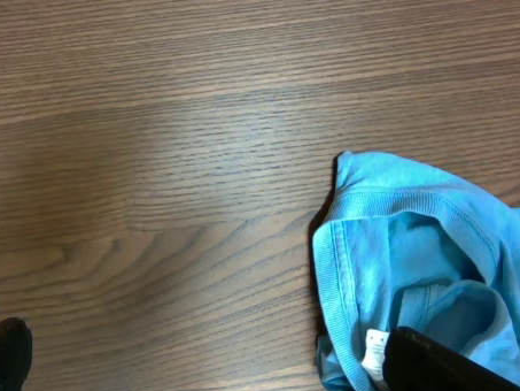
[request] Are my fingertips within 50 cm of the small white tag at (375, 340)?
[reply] Yep.
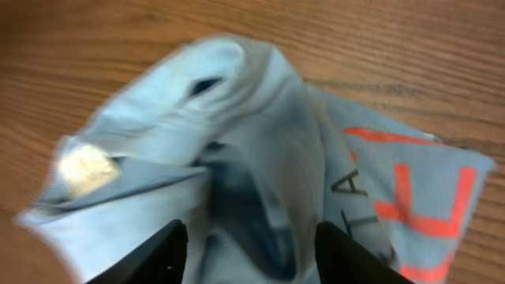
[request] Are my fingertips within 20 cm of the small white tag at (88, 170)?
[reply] Yep.
